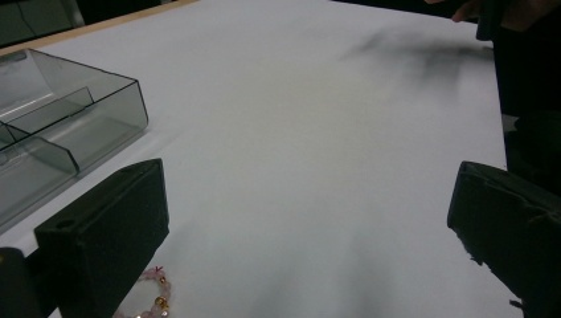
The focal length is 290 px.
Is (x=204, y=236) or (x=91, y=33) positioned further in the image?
(x=91, y=33)

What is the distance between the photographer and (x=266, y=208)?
0.584 ft

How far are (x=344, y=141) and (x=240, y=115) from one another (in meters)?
0.093

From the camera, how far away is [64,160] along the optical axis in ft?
0.566

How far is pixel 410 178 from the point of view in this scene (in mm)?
202

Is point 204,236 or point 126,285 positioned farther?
point 204,236

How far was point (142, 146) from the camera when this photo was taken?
0.714ft

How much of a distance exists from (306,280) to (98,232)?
0.109 meters

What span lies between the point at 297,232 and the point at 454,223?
0.098 meters

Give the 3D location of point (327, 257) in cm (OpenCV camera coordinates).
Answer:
(2.5, 5.3, 15.4)

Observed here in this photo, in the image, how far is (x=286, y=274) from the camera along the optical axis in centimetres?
14.6

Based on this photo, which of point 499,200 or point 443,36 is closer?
point 499,200

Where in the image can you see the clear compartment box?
[60,133]

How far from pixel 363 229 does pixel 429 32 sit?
413 mm

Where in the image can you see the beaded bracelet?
(151, 300)

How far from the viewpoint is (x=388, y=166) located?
211mm

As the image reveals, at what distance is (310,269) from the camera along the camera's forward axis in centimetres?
14.9

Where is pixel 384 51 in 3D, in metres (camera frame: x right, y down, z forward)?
(0.138, -0.145, 0.382)

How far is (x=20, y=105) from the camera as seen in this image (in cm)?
24.9
